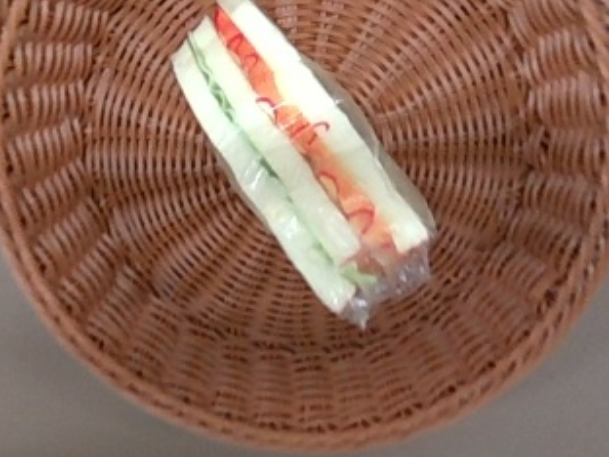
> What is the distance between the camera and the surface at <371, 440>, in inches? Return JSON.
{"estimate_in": 14.8}
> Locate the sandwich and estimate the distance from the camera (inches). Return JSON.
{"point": [297, 157], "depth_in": 11.4}
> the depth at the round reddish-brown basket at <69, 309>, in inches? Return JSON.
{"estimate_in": 14.4}
